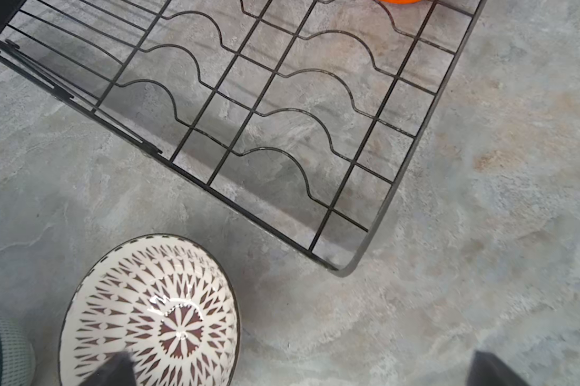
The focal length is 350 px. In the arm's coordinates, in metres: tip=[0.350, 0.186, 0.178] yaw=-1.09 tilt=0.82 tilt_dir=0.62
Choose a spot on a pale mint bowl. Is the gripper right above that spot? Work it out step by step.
Pale mint bowl: at (12, 357)
Going straight down, the gripper lands at: (333, 329)
Offset right in the image: about -0.197 m
Offset up in the image: about -0.013 m
Image right, in the arm's axes = (cos(yaw), sin(yaw)) = (cos(-1.09), sin(-1.09)) = (0.462, -0.887)
Image up, in the arm's axes = (-sin(yaw), cos(yaw)) = (0.887, 0.462)
Move = offset right * image right + offset up * image up = -0.197 * (0.462, -0.887) + (-0.013) * (0.887, 0.462) = (-0.103, 0.169) m
Target = tip + move = (0.350, 0.186) + (-0.103, 0.169) = (0.247, 0.355) m
Length of the move = sqrt((-0.103)^2 + 0.169^2) = 0.198 m
Lined up (within 0.02 m)? 0.198 >= 0.02, so no
